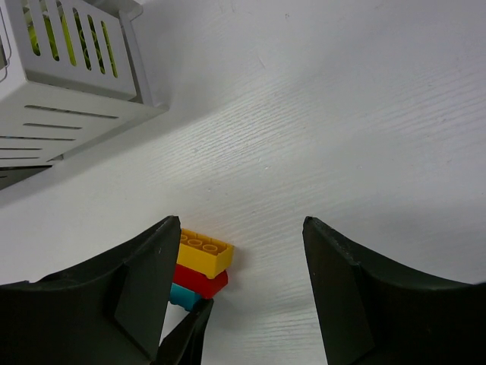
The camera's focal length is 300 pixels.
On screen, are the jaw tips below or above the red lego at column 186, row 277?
Above.
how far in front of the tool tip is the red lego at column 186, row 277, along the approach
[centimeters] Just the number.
2.3
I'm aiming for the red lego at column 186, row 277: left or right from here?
left
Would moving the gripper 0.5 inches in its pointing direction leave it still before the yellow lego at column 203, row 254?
Yes.
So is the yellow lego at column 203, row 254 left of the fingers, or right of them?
left
